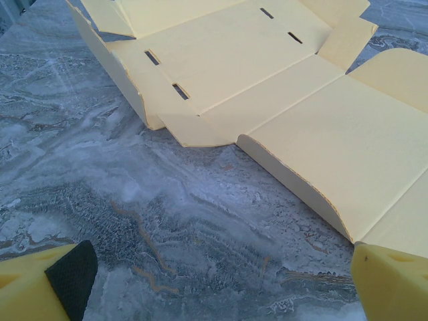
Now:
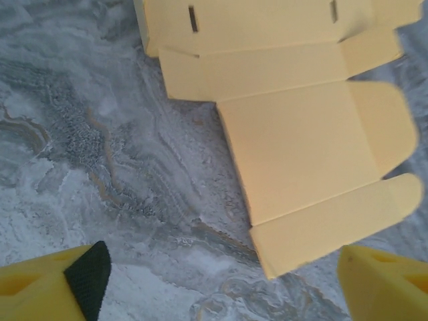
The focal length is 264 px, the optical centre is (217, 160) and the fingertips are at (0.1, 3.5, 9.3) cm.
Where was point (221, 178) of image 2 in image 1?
[283, 210]
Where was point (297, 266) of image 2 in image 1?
out of view
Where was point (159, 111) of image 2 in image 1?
[183, 174]
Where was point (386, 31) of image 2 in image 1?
[349, 21]
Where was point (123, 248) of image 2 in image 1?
out of view
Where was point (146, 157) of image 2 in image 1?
[188, 223]
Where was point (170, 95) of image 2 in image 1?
[184, 144]
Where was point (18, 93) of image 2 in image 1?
[40, 216]
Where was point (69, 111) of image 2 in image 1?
[93, 211]
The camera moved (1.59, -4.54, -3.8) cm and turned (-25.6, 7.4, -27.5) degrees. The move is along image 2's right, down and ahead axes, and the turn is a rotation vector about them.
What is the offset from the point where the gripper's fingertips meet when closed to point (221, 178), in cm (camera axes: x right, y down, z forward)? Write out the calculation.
Same point in image 1: (283, 210)
Lens distortion: small
Without the rotation = (283, 210) rotated by (25.6, -7.4, 27.5) degrees = (246, 111)
Shift in y = 111 - 178 = -67 px
Pixels from centre = 111 - 160 = -49 px
Depth = (focal length * move down - pixels from centre * move ahead) / shift = (264 * (-4.54) - (-49) * (-3.8)) / (-67) = (-1198.56 - 186.2) / (-67) = -1384.76 / (-67) = 20.7 cm
Right of the camera = (x - centre x) * depth / focal length = (221 - 217) * 20.7 / 264 = 0.3 cm
Down from the camera = (y - centre y) * depth / focal length = (178 - 160) * 20.7 / 264 = 1.4 cm
From the fingertips = (right, down, depth) - fingertips = (0.3, 1.4, 20.7) - (0.1, 3.5, 9.3) = (0.2, -2.1, 11.4) cm
Between the fingers? no
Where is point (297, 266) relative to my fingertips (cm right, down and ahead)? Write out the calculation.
Same point in image 1: out of view, so can't triangulate
Depth by eye: about 20.6 cm
Right of the camera = (x - centre x) * depth / focal length = (297 - 217) * 20.6 / 264 = 6.2 cm
Down from the camera = (y - centre y) * depth / focal length = (266 - 160) * 20.6 / 264 = 8.3 cm
From the fingertips = (right, down, depth) - fingertips = (6.2, 8.3, 20.6) - (0.1, 3.5, 9.3) = (6.1, 4.8, 11.3) cm
Between the fingers? no
